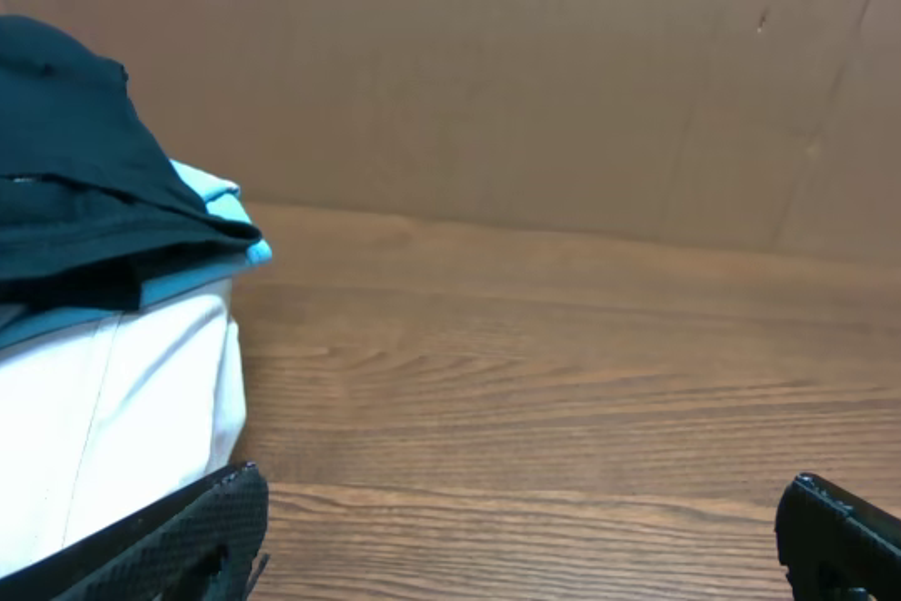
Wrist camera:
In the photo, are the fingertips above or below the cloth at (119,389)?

below

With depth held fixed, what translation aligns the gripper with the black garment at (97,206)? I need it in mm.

left 186 mm and up 7 mm

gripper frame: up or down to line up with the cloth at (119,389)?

down

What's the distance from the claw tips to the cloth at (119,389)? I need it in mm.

205 mm

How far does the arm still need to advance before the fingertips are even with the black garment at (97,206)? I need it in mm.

155 mm

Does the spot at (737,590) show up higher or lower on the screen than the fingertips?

lower

